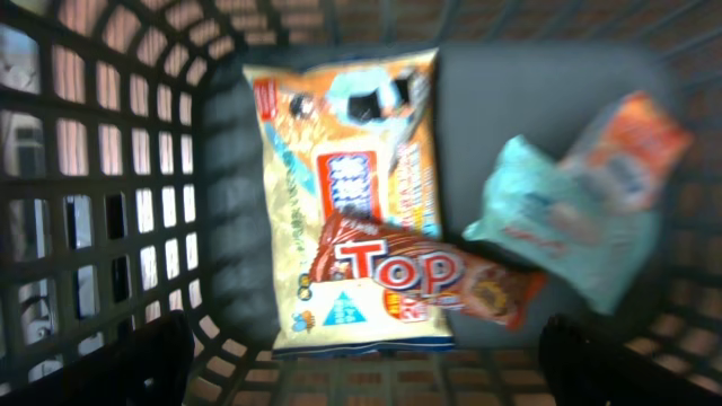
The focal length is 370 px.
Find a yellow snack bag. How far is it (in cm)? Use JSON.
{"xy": [344, 113], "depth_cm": 24.8}
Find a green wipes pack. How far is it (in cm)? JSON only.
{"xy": [545, 220], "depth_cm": 25.8}
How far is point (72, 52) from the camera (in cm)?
17.1
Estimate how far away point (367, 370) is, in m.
0.263
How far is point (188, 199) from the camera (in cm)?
26.5
